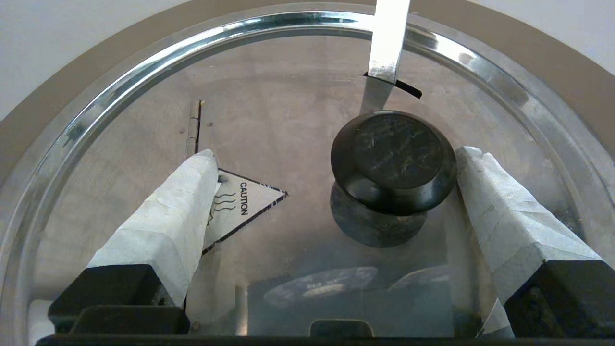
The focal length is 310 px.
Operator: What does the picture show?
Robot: A gripper with two white-wrapped fingers is positioned around the black knob of a round, metal-rimmed glass lid.
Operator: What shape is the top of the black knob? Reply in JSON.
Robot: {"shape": "round"}
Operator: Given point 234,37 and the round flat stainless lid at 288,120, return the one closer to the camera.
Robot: round flat stainless lid at 288,120
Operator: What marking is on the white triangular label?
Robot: It has the word CAUTION and wavy lines printed in black.
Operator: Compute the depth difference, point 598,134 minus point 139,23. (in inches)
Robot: -2.3
